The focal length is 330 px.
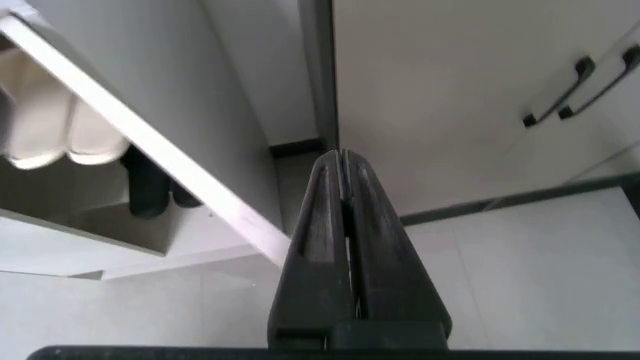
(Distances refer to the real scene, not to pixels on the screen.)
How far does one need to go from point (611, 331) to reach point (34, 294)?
1.623 m

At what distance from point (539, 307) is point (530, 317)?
39 mm

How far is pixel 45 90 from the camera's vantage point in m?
0.424

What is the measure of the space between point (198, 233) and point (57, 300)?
1.660 ft

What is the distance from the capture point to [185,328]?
2.834ft

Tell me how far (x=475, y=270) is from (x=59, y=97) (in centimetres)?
101.2

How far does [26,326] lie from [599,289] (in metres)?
1.610

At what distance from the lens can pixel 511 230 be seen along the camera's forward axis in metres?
0.960

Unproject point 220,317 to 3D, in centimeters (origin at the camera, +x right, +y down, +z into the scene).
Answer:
(-25.6, 37.4, 86.8)

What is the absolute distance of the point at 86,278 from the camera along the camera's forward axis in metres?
0.932

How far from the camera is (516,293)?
911mm

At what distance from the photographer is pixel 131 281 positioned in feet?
2.999

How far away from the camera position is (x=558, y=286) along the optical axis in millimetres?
910

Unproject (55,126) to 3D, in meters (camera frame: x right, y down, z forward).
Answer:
(-0.323, -0.064, 0.401)

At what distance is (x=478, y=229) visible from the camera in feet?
3.193

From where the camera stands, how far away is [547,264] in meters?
0.931

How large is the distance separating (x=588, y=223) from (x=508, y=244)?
0.251 meters

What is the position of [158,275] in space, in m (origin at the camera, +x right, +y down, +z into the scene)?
(-0.442, 0.274, 0.909)
